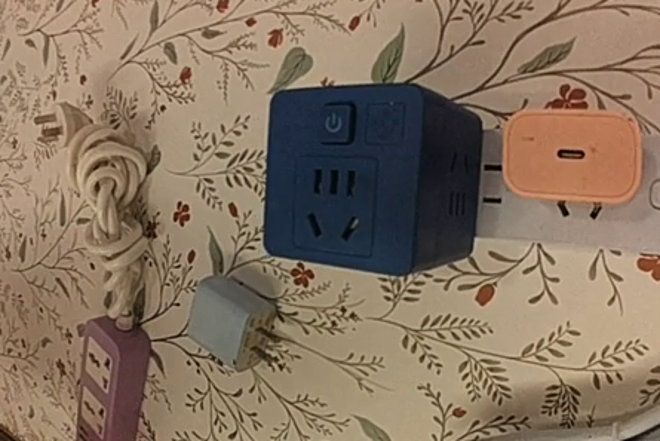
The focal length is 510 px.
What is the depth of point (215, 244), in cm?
30.7
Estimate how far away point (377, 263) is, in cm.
15.5
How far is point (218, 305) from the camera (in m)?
0.28
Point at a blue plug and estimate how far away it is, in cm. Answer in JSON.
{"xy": [374, 167], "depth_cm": 15.0}
